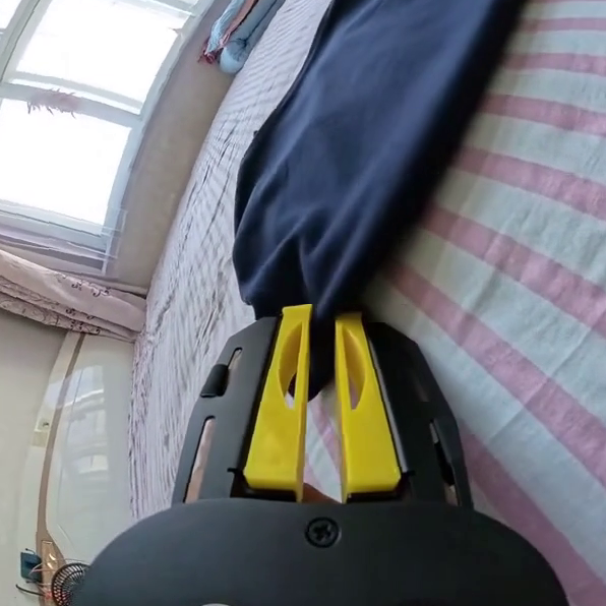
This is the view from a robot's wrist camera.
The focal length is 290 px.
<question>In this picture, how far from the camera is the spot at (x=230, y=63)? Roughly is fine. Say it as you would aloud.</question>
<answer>One hundred thirty-eight centimetres</answer>
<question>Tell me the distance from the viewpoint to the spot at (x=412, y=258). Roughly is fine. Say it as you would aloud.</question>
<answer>Eighteen centimetres</answer>
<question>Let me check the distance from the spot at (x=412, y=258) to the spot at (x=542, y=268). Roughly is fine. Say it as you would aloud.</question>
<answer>Nine centimetres</answer>
